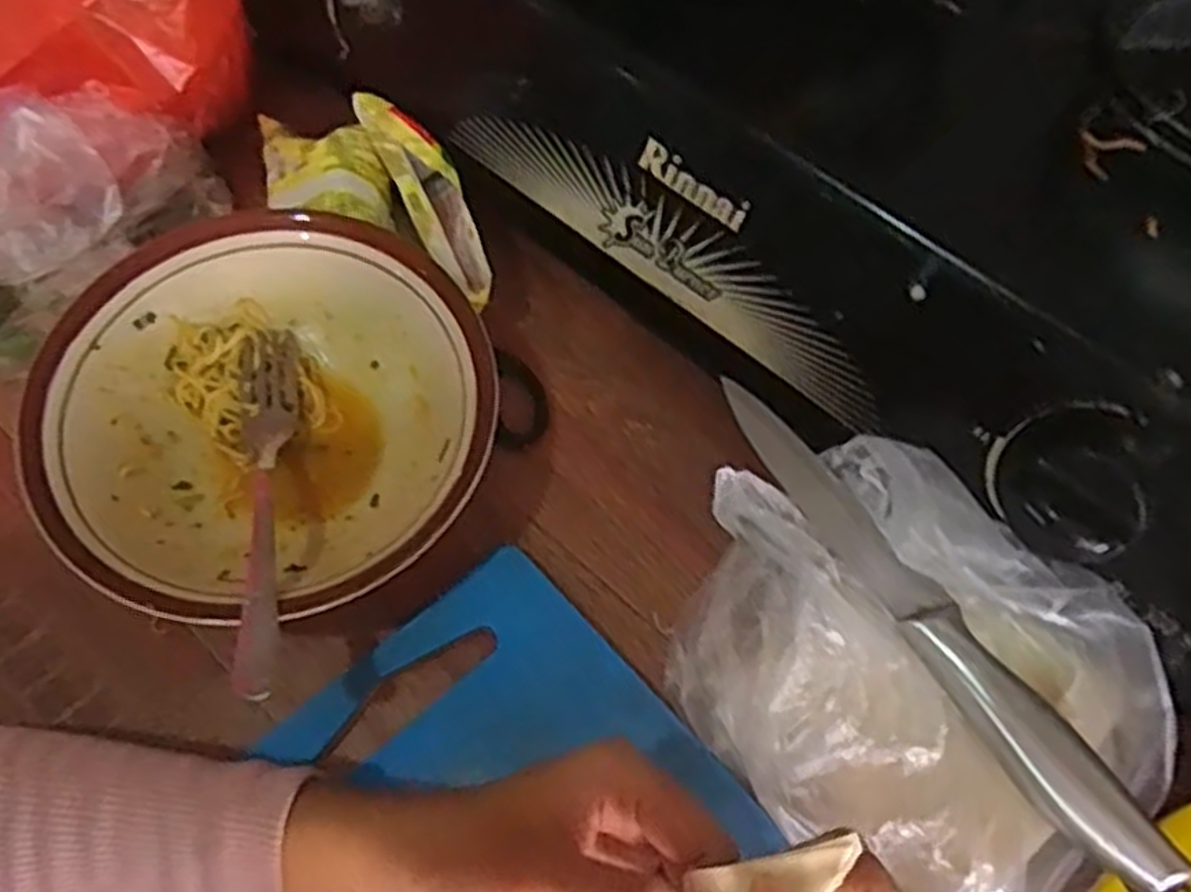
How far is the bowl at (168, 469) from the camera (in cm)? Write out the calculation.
Edge pixels: (17, 419), (499, 419)
Physical size ≈ 19.3 cm
Size in pixels = 499 - 17 = 482 px
Focal length ≈ 930 px
Depth = focal length × physical size / size in pixels = 930 × 19.3 / 482 = 37.2 cm
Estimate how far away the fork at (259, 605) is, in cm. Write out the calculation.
Edge pixels: (274, 330), (259, 702)
Physical size ≈ 14.1 cm
Size in pixels = √((274 - 259)² + (702 - 330)²) = 372 px
Depth = focal length × physical size / size in pixels = 930 × 14.1 / 372 = 35.2 cm
